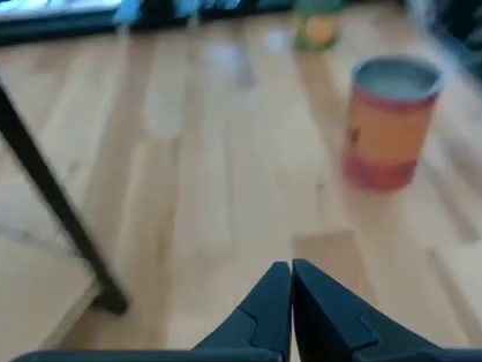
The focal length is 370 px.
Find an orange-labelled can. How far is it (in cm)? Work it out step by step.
Location: (397, 81)
Endpoints: (384, 189), (400, 56)
Size in the image = sqrt((400 - 384)^2 + (189 - 56)^2) = 134 px
Actual size ≈ 10.2 cm
Distance from the camera = focal length * actual size / size in the image = 370 * 10.2 / 134 = 28.2 cm
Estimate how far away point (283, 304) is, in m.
0.08
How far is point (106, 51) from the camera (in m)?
0.54
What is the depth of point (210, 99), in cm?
42.5
